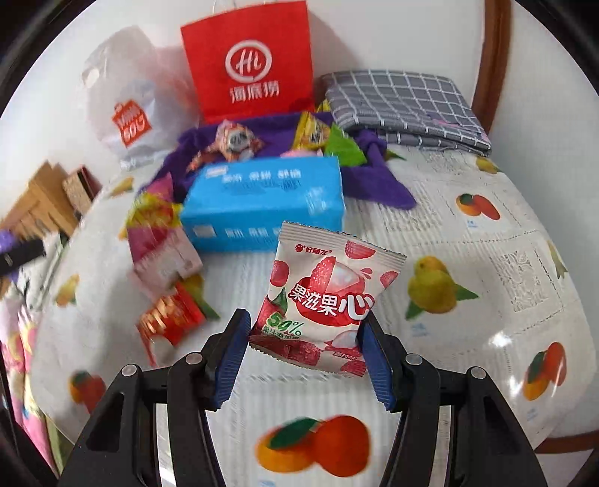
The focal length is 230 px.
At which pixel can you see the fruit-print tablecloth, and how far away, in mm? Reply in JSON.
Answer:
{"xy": [468, 330], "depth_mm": 164}

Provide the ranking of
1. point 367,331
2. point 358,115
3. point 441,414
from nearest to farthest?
point 367,331 → point 441,414 → point 358,115

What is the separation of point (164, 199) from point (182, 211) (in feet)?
0.187

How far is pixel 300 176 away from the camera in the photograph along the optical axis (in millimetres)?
208

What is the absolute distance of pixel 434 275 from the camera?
0.202 meters

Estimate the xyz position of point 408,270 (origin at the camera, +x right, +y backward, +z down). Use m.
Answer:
(0.101, -0.208, 0.015)

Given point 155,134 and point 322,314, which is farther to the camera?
point 155,134

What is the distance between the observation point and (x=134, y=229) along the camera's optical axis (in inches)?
7.94

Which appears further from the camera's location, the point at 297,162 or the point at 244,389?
the point at 297,162

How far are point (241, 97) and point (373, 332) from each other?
0.449 metres

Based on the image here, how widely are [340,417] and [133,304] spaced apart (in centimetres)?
23.4

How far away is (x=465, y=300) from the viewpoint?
182 millimetres

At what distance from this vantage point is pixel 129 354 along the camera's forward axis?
167 mm

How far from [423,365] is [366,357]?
0.030 m

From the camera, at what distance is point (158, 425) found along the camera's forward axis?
12.9cm

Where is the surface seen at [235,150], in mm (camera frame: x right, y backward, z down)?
(-104, -316, -159)

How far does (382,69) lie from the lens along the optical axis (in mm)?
385

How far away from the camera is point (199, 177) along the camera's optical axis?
22.8cm

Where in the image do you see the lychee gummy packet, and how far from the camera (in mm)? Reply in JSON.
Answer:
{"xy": [324, 296], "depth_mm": 105}
